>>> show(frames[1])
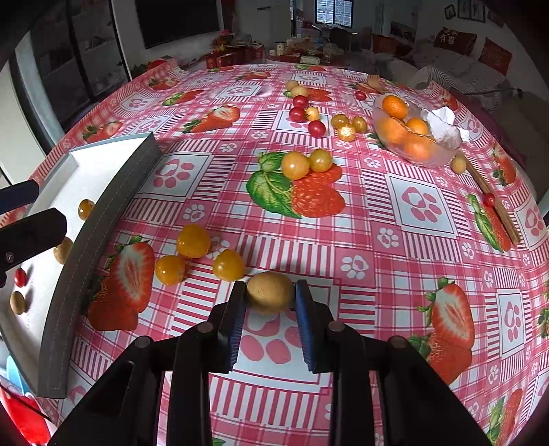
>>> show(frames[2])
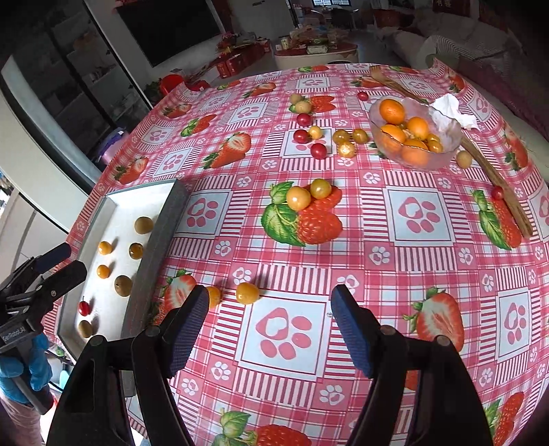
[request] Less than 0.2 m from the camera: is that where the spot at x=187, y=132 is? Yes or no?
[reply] No
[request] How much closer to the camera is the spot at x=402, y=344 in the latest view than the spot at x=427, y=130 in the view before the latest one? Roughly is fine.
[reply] 0.14 m
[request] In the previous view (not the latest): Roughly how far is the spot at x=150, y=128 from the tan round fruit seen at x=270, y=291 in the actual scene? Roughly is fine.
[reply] 0.33 m
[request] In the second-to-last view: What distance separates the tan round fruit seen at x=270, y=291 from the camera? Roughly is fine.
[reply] 0.11 m
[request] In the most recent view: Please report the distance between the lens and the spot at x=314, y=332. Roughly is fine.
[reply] 0.16 m
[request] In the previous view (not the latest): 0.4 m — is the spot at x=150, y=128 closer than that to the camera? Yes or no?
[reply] Yes
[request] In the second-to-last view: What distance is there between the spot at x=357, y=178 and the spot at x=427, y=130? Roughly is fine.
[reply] 0.15 m
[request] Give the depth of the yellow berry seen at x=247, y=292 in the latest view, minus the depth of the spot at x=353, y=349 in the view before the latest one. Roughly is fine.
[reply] 0.11 m
